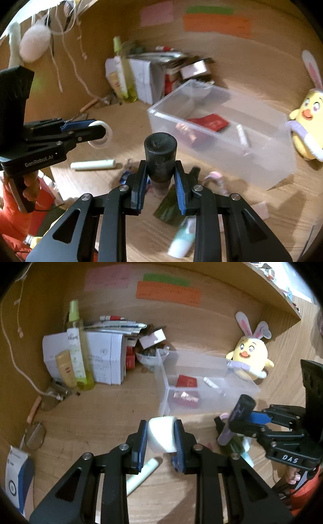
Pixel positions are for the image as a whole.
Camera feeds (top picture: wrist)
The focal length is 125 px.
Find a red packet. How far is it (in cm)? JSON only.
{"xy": [210, 122], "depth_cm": 26.5}
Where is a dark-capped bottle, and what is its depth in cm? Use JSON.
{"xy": [160, 159], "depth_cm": 9.2}
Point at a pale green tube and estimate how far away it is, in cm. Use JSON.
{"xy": [92, 164], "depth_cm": 21.4}
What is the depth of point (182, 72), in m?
0.322
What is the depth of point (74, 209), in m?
0.052
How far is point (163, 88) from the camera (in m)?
0.354
